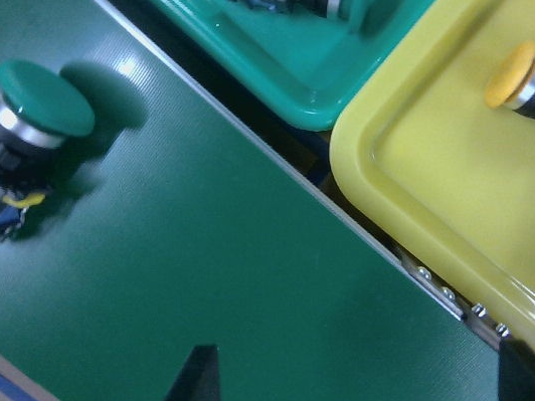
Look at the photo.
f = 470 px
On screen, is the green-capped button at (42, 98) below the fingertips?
No.
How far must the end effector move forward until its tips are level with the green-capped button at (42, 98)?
About 2.8 cm.
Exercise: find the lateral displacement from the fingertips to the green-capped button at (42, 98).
That's 11.9 cm left.
